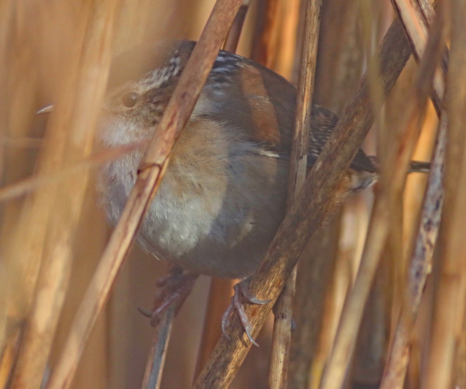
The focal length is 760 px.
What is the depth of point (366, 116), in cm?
14.7
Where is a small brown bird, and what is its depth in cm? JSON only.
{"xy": [211, 162], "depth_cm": 17.9}
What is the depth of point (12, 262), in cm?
14.1
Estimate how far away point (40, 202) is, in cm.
14.0
